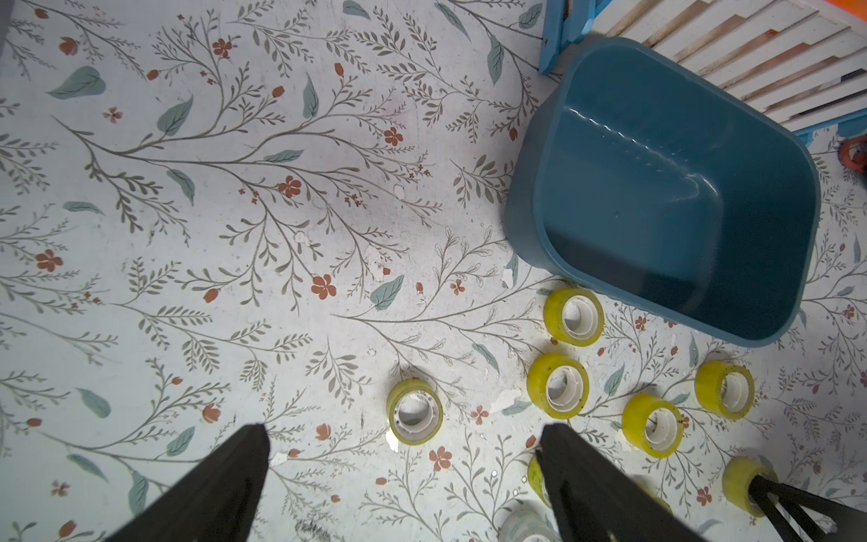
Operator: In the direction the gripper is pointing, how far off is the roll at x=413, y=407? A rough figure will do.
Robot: 4 inches
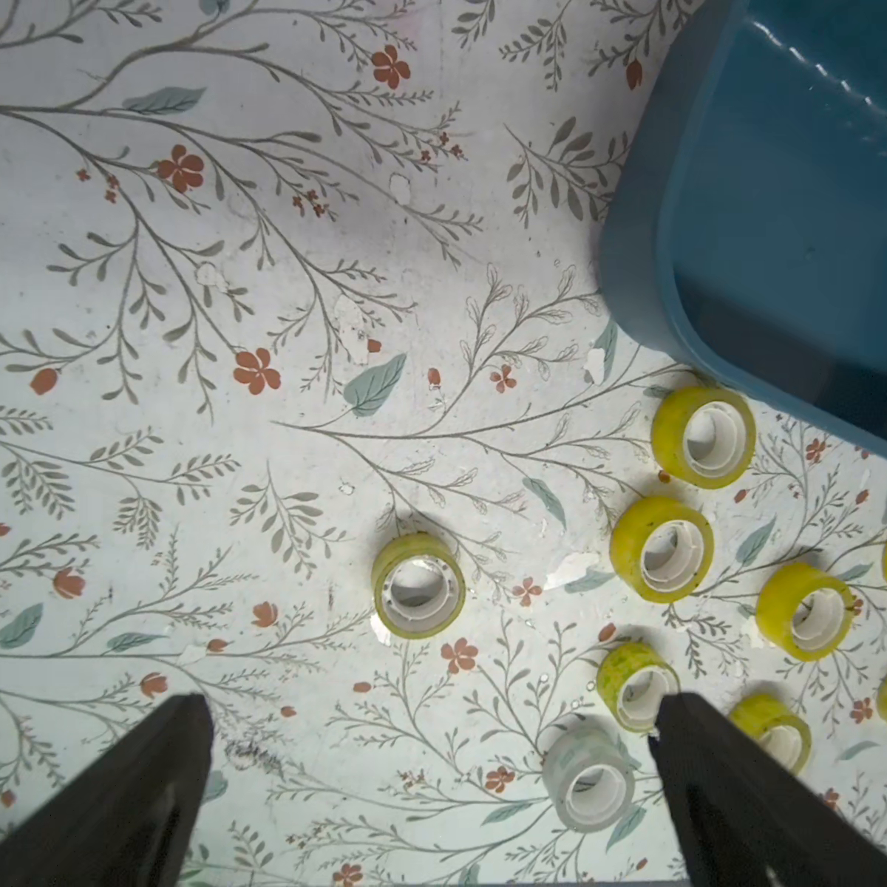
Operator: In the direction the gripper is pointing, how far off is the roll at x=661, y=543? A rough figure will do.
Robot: 6 inches
